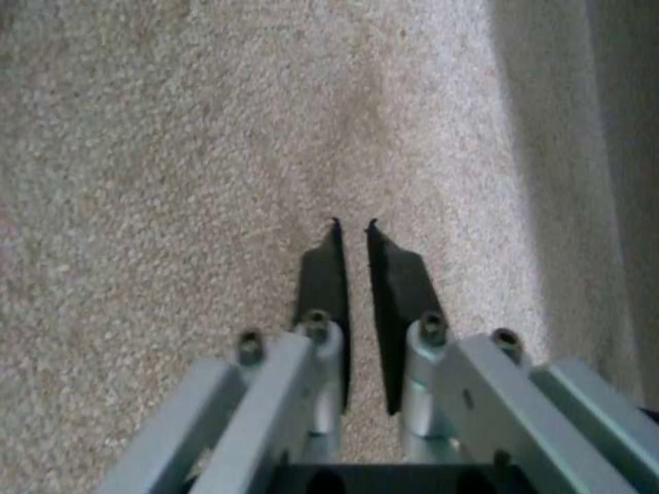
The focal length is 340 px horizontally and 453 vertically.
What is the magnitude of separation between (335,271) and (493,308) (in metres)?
0.18

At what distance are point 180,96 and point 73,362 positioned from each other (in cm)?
9.2

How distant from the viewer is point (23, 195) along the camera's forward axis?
122mm

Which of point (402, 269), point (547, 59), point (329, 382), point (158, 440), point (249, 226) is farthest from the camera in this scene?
point (547, 59)

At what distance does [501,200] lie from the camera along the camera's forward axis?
0.25 meters

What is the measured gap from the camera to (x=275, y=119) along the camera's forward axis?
16.9 cm

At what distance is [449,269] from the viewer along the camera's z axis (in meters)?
0.22

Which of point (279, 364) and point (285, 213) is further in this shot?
point (285, 213)

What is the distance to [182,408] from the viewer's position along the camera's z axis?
2.58 inches

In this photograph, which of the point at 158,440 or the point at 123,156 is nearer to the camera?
the point at 158,440

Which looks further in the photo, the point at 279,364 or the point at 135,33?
the point at 135,33

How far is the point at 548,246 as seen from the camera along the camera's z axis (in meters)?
0.28

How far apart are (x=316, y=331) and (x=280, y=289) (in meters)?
0.08

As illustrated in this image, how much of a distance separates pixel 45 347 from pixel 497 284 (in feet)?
0.85

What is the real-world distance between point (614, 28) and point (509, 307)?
0.26m

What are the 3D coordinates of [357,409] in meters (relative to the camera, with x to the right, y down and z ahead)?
(0.015, 0.068, 0.187)

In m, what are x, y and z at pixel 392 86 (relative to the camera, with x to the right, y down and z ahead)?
(0.038, -0.075, 0.205)

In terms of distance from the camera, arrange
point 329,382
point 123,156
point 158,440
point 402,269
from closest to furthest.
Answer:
point 158,440 < point 329,382 < point 402,269 < point 123,156

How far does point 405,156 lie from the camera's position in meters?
0.21

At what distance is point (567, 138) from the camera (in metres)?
0.29

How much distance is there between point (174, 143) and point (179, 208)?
0.02 metres

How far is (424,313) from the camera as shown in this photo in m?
0.10

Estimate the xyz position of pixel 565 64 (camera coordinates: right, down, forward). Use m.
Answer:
(0.207, -0.123, 0.294)
